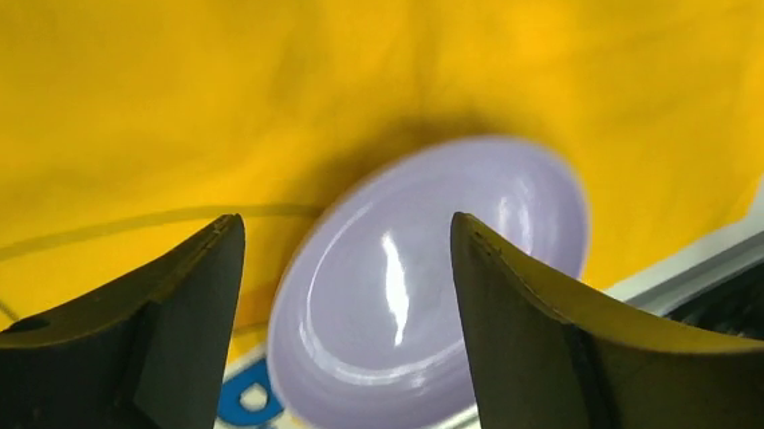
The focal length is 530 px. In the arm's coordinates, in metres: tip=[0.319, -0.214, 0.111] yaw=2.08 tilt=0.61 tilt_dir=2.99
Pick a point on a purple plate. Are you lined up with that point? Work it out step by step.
Purple plate: pixel (366, 353)
Spot straight below the gripper: (264, 128)
Error right in the image ≈ 0.052 m
Error up in the image ≈ -0.149 m
Image right, in the arm's axes = (cos(yaw), sin(yaw)) = (cos(2.08), sin(2.08)) = (-0.487, 0.873)
Image up, in the arm's axes = (-sin(yaw), cos(yaw)) = (-0.873, -0.487)
Move = error right × image right + error up × image up = 0.052 × (-0.487, 0.873) + (-0.149) × (-0.873, -0.487) = (0.105, 0.118) m
Goal = tip + move = (0.319, -0.214) + (0.105, 0.118) = (0.424, -0.096) m
Distance to move = √(0.105² + 0.118²) = 0.158 m
Lined up (within 0.02 m)? 0.158 ≥ 0.02, so no
